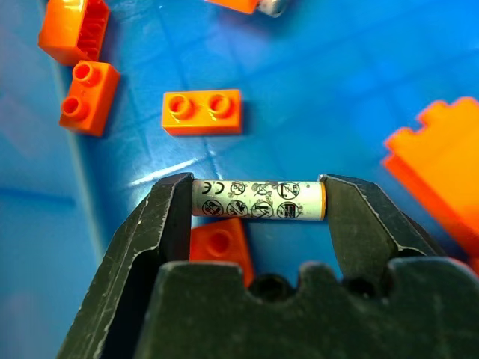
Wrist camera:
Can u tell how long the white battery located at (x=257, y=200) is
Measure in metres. 0.049 metres
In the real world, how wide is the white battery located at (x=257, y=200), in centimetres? 1.4 centimetres
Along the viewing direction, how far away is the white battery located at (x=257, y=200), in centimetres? 11.0 centimetres
